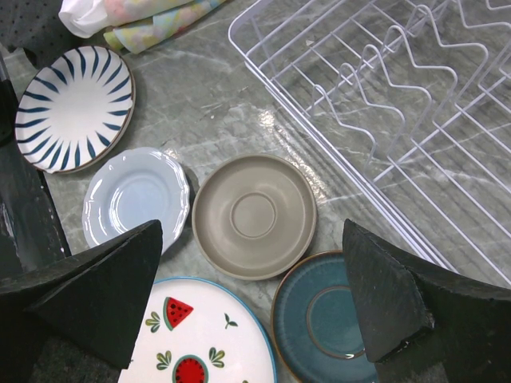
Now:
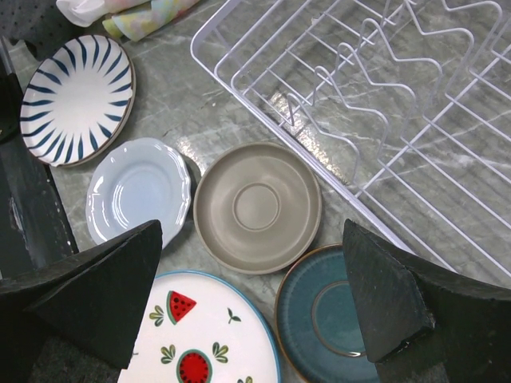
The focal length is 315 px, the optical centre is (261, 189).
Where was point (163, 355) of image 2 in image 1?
[159, 361]
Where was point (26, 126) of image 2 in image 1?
[21, 132]
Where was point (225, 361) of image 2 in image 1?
[221, 365]
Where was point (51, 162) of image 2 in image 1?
[46, 168]
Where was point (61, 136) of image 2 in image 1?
[57, 143]
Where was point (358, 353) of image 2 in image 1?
[352, 355]
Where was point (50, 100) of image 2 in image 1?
[47, 107]
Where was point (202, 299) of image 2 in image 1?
[199, 305]
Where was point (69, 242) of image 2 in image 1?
[62, 249]
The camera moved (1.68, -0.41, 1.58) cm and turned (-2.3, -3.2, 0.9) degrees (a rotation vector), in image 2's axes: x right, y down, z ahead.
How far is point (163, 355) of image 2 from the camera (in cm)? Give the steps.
In image 1: (159, 361)
Lens distortion: small
With the camera's turn undone = (159, 361) rotated by (2.3, 3.2, -0.9) degrees = (182, 344)
Parallax in x = 182 - 163 = 19 px
Pixels from centre = 182 - 261 = -79 px
Depth = (focal length · move right - pixels from centre · move ahead) / parallax = (315 · 1.68 - (-79) · 1.58) / 19 = (529.2 - (-124.82)) / 19 = 654.02 / 19 = 34.4 cm
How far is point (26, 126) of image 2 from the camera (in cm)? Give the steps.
In image 1: (21, 132)
Lens distortion: small
With the camera's turn undone = (21, 132) rotated by (2.3, 3.2, -0.9) degrees = (45, 125)
Parallax in x = 45 - 26 = 19 px
Pixels from centre = 45 - 261 = -216 px
Depth = (focal length · move right - pixels from centre · move ahead) / parallax = (315 · 1.68 - (-216) · 1.58) / 19 = (529.2 - (-341.28)) / 19 = 870.48 / 19 = 45.8 cm
